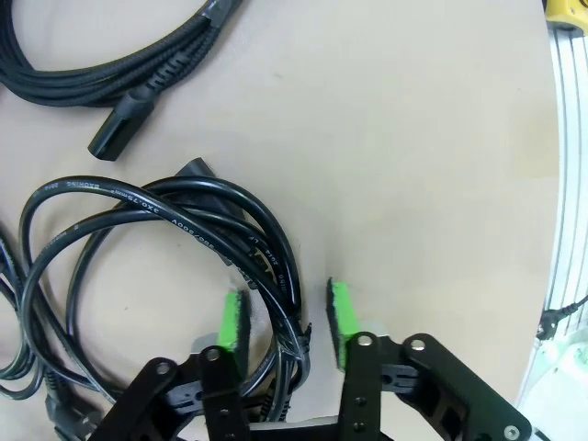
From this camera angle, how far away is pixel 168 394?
3.49 inches

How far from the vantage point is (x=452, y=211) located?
6.06 inches

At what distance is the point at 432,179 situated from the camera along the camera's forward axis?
0.149 meters

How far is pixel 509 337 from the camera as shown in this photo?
0.589ft

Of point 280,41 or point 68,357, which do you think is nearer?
point 280,41

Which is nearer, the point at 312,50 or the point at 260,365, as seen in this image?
the point at 312,50

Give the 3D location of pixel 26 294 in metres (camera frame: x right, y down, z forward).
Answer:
(-0.138, 0.036, 0.129)

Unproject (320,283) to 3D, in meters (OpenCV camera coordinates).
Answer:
(0.012, 0.028, 0.160)

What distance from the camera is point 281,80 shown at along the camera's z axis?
0.134m

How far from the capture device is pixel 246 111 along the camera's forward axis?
0.450 feet

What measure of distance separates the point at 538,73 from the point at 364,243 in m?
0.140

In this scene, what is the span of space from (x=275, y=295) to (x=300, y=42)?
109 millimetres

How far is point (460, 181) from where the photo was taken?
0.492ft

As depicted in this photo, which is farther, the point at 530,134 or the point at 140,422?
the point at 530,134

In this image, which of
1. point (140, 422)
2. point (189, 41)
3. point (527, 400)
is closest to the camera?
point (140, 422)

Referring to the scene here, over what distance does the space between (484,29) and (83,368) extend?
0.291 m

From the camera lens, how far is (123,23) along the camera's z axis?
0.121 meters

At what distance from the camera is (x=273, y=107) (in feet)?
0.450

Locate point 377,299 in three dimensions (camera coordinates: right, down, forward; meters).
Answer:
(0.042, 0.038, 0.164)

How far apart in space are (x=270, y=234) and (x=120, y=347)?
0.117 meters

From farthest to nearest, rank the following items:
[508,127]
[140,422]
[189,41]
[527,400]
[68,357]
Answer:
[527,400], [68,357], [508,127], [189,41], [140,422]

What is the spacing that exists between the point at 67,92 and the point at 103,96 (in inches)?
0.75

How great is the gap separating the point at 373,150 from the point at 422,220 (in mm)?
42
